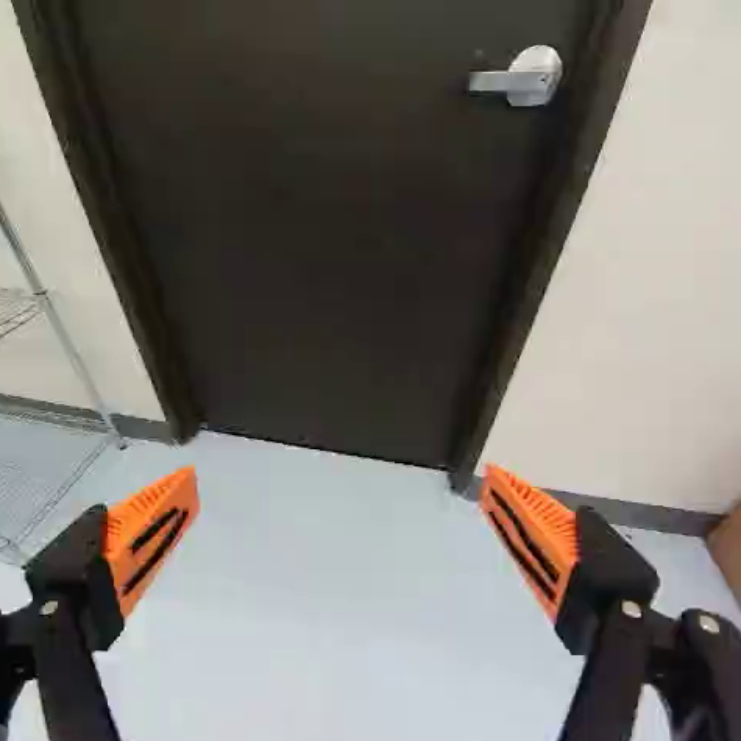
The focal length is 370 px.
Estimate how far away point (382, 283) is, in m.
0.84
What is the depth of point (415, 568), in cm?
100.2
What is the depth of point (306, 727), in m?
0.76
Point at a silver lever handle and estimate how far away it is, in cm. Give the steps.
Pixel: (529, 85)
Endpoints: (469, 79), (561, 74)
Size in the image = √((561 − 469)² + (79 − 74)²) = 92 px
True size ≈ 13.0 cm
Depth = focal length × true size / size in the image = 370 × 13.0 / 92 = 52.3 cm
